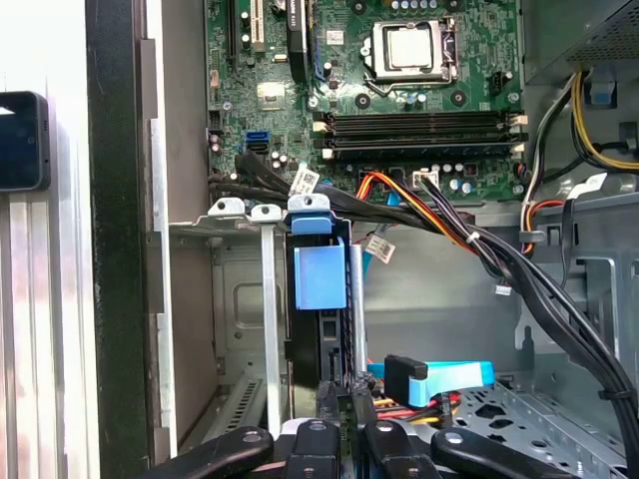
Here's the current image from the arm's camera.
How far away does the disk at (319, 328) sit from the point where this was shot? Answer in cm. Number only.
Answer:
17
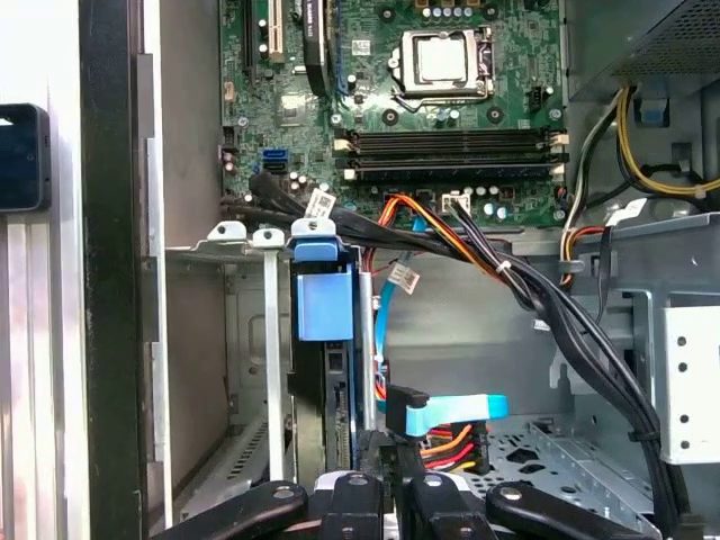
How far away does the point at (149, 351) sit from the point where this was shot? Answer in cm. Number only.
Answer:
16
